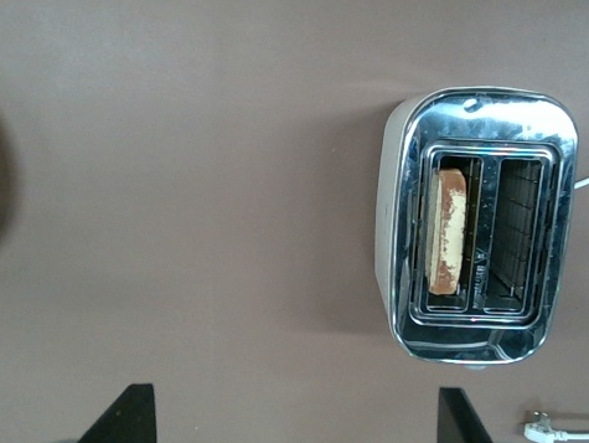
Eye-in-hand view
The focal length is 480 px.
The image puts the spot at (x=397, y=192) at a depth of 0.410 m.
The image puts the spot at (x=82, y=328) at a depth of 0.651 m.
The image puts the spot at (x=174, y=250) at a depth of 0.619 m.
